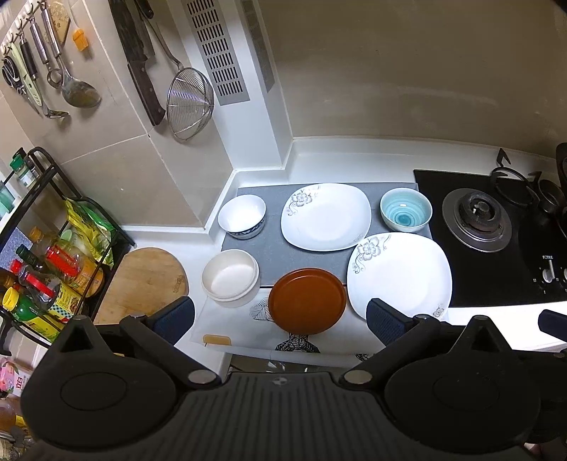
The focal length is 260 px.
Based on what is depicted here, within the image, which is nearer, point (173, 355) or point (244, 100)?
point (173, 355)

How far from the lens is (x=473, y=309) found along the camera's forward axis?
0.415 m

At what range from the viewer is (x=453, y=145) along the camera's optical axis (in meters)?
0.644

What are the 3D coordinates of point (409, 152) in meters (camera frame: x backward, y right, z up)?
(-0.706, 0.385, 0.254)

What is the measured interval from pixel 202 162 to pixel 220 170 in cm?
9.1

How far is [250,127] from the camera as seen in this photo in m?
0.611

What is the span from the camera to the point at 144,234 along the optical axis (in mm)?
670

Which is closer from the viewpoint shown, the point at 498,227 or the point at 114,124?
the point at 114,124

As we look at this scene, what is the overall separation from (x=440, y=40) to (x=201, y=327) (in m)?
0.865

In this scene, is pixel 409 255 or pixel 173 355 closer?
pixel 173 355

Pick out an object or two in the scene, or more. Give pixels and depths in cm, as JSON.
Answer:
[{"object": "brown plate", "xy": [307, 300], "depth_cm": 49.5}, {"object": "cream bowl", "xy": [230, 278], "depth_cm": 55.4}]

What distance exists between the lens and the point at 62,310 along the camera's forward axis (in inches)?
17.73

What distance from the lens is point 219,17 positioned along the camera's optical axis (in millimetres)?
386

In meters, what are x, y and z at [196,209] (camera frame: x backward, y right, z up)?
(-0.569, -0.191, 0.061)

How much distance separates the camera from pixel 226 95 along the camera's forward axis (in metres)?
0.541

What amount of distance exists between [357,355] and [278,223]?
35.1cm

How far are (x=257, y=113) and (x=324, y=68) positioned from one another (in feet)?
0.715

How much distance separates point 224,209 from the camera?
0.633 metres
